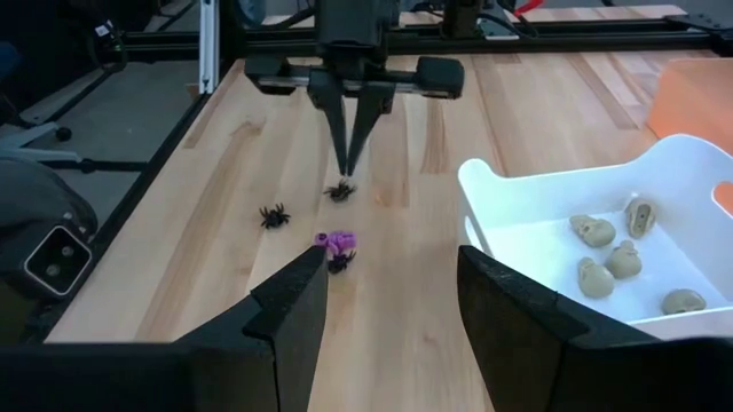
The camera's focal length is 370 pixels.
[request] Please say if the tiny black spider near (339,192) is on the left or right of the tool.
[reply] left
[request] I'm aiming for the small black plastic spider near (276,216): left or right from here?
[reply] left
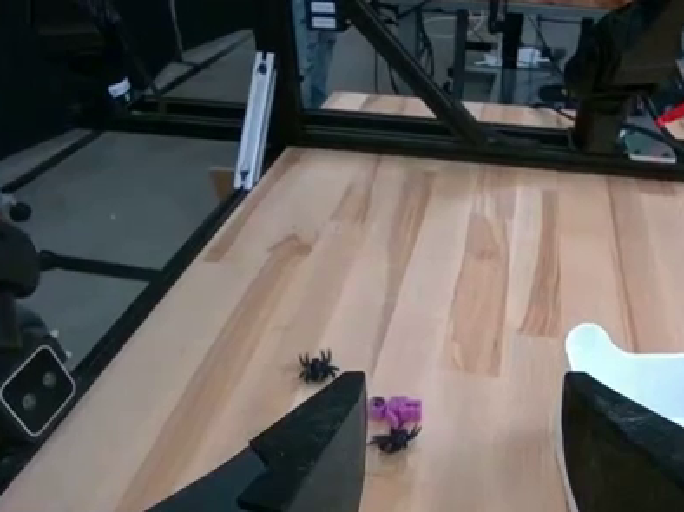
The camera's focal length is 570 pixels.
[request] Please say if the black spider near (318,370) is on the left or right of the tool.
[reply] left
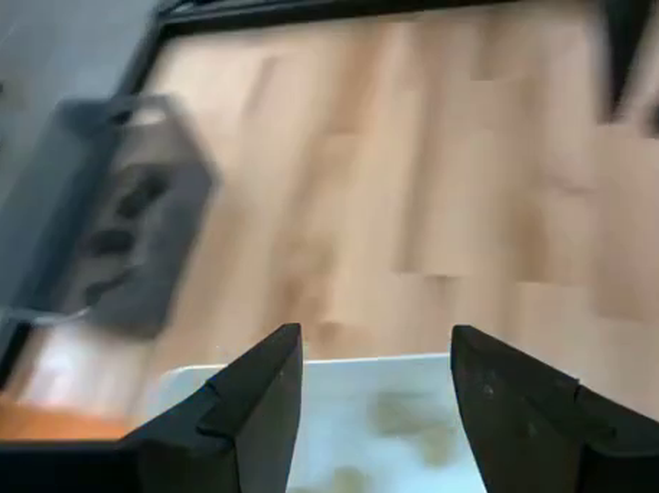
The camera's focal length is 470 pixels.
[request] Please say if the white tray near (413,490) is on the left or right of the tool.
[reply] right
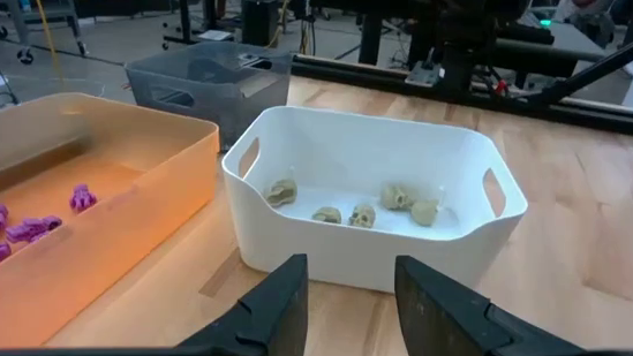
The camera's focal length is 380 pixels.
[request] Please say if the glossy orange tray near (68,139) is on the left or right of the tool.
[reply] left
